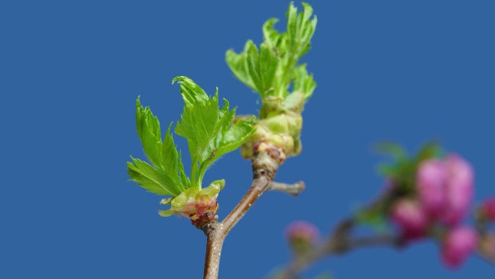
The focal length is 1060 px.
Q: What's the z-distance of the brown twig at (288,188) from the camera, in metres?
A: 0.217m
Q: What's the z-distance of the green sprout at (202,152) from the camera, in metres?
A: 0.197m
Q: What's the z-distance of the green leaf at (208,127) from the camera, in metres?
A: 0.193m
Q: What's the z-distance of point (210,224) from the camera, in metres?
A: 0.194m
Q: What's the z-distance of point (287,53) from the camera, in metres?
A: 0.220m
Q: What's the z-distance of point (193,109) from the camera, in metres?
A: 0.192m
